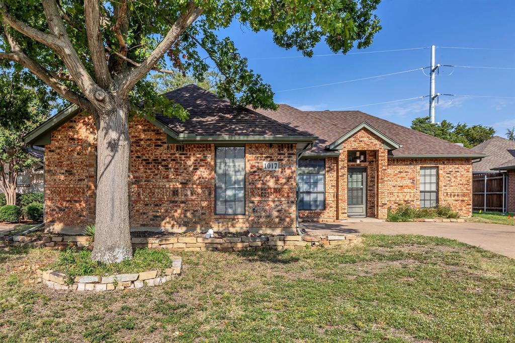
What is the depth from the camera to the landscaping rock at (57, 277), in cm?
516.8
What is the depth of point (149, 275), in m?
5.29
